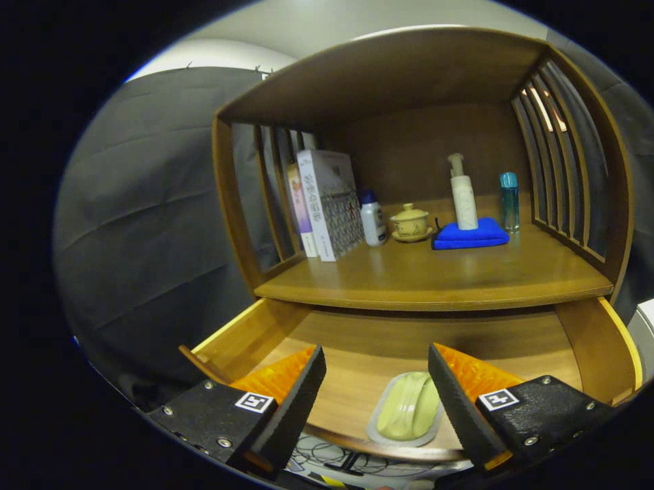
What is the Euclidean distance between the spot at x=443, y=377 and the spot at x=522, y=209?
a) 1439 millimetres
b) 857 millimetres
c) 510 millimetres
c)
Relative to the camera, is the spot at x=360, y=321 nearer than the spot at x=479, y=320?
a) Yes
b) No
b)
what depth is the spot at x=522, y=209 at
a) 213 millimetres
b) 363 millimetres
b)
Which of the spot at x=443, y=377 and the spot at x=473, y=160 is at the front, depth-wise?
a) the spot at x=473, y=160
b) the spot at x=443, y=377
b)
